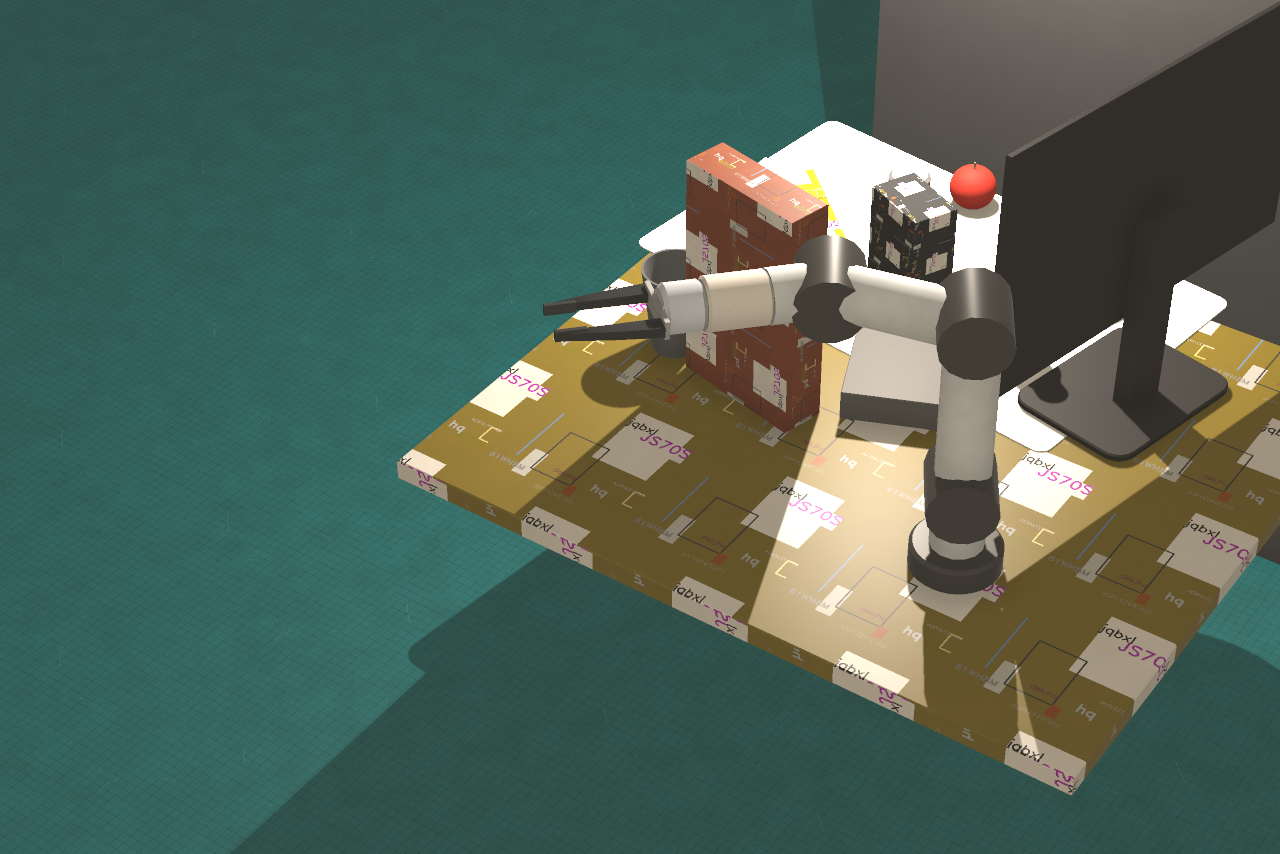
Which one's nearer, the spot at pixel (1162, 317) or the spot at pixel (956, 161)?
The spot at pixel (1162, 317) is closer.
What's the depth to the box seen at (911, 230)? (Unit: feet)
10.1 feet, roughly.
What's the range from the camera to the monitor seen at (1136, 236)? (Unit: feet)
The camera is 9.4 feet from the monitor seen at (1136, 236).
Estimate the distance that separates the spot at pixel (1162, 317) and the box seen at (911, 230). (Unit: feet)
About 1.1 feet.
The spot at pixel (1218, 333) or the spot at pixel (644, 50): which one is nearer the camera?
The spot at pixel (1218, 333) is closest.
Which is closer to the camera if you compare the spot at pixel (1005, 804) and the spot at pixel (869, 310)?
The spot at pixel (869, 310) is closest.
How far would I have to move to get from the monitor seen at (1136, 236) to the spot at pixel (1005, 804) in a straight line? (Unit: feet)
Roughly 2.9 feet in a straight line.
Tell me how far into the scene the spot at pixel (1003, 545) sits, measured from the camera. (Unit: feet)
Somewhere near 9.2 feet.
